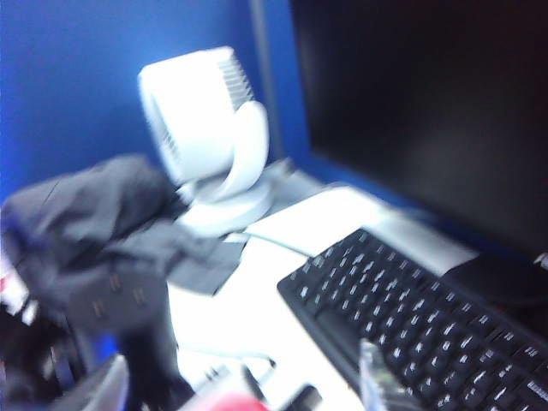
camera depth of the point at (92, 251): 22.2 inches
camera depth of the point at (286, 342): 17.0 inches
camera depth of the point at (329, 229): 23.6 inches
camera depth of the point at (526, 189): 10.9 inches
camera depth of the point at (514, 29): 9.3 inches
